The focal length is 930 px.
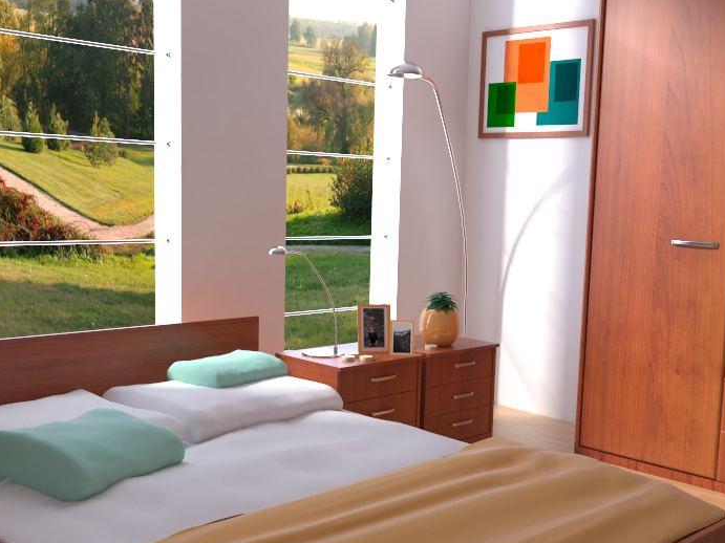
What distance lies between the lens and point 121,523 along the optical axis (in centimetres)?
206

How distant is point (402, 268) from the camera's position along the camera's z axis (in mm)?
4508

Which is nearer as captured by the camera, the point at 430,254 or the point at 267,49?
the point at 267,49

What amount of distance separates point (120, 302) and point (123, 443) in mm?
3451

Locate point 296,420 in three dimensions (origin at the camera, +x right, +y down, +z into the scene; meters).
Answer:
(-0.21, 0.48, 3.01)

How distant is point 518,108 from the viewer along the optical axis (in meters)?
4.48

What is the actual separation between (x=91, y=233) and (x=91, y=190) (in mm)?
251

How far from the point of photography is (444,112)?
462 centimetres

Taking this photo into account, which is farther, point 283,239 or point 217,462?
point 283,239

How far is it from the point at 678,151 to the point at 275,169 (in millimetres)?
1620

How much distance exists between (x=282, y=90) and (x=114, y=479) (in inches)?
82.2

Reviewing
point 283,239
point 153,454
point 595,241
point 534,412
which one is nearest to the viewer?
point 153,454

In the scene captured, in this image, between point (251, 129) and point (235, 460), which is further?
point (251, 129)

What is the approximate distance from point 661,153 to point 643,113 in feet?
0.56

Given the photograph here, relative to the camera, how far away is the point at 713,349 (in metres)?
3.31

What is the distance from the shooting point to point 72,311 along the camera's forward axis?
5.57 metres

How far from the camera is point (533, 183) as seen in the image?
14.6 ft

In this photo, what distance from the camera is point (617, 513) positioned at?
2.11 metres

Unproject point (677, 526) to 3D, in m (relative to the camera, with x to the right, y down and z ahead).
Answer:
(0.73, 0.59, 2.09)

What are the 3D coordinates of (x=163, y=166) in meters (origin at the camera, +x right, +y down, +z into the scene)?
(-0.78, -0.41, 3.72)

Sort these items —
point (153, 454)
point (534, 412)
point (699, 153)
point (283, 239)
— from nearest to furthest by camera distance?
1. point (153, 454)
2. point (699, 153)
3. point (283, 239)
4. point (534, 412)

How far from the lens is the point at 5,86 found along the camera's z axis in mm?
5252

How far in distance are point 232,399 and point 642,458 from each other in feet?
5.40
